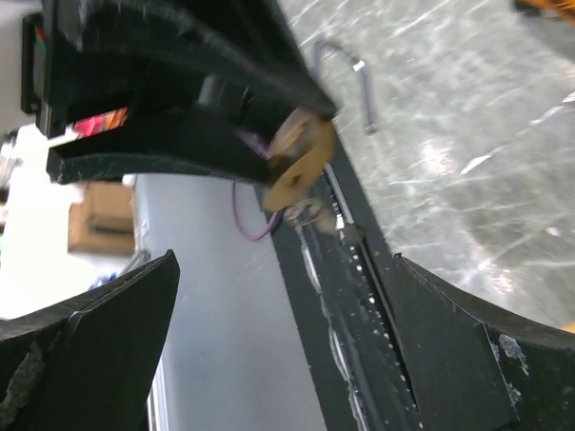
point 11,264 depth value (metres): 2.104
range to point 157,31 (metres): 0.141
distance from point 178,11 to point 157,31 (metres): 0.011
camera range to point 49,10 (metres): 0.132
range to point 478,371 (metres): 0.076
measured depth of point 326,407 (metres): 0.406
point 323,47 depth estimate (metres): 0.525
